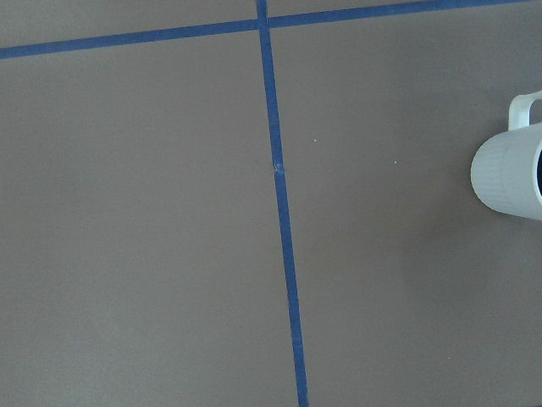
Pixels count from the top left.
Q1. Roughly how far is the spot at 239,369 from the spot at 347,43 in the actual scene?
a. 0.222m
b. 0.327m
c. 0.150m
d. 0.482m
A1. b

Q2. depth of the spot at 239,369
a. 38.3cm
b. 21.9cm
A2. a

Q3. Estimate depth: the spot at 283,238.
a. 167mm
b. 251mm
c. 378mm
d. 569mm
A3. c

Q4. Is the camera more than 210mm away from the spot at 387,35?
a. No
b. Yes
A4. b

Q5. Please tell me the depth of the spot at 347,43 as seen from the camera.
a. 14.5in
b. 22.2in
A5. a

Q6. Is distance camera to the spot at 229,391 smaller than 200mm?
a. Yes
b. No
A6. b

